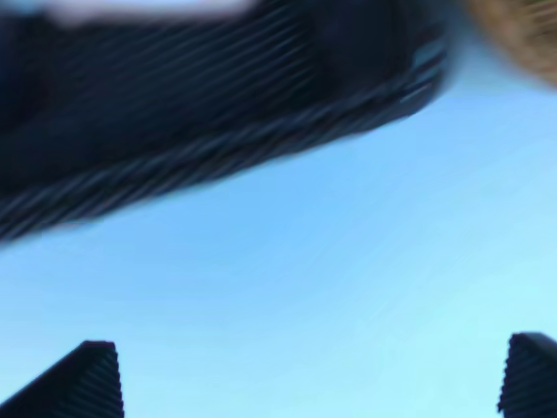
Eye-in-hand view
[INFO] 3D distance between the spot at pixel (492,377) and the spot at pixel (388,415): 0.057 meters.
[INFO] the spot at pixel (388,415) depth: 0.300 meters.
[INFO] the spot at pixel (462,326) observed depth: 0.301 meters.
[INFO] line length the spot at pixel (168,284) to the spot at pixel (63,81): 0.110 meters.
